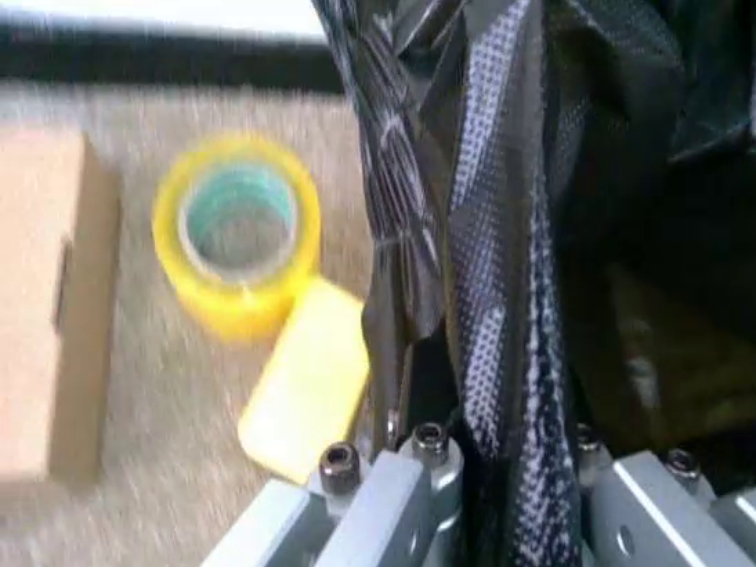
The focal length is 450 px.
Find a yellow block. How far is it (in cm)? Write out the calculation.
Pixel: (306, 392)
Edge pixels: (268, 360), (360, 405)
Size in pixels = sqrt((360 - 268)^2 + (405 - 360)^2) = 102 px
True size: about 7.1 cm
Depth = focal length * true size / size in pixels = 450 * 7.1 / 102 = 31.3 cm
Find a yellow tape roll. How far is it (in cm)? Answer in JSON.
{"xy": [238, 242], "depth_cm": 37.2}
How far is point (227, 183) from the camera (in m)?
0.37
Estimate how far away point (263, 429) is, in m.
0.30
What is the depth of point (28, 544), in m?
0.27
